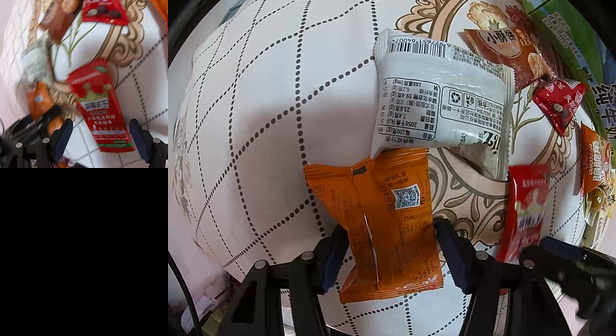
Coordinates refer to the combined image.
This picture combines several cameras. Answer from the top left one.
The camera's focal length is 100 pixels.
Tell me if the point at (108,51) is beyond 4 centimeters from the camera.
Yes.
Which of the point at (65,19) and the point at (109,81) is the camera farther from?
The point at (65,19).
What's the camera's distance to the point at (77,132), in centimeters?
About 15.3 centimeters.
